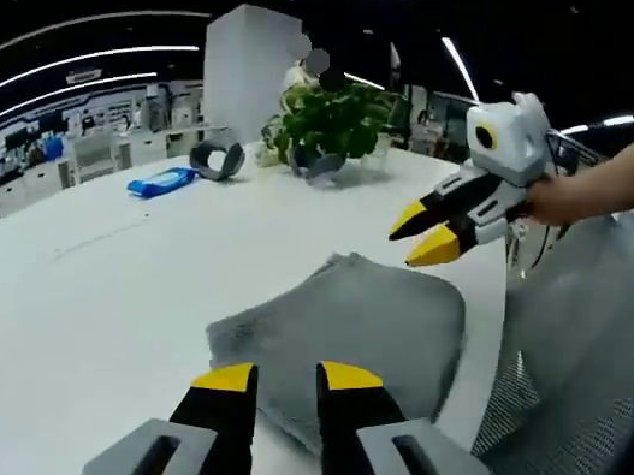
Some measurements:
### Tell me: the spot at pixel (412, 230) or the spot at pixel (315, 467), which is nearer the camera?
The spot at pixel (315, 467)

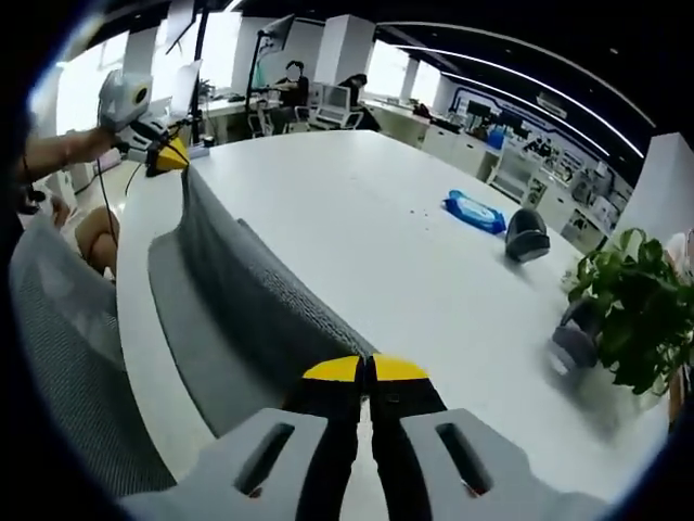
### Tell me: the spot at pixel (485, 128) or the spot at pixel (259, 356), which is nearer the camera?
The spot at pixel (259, 356)

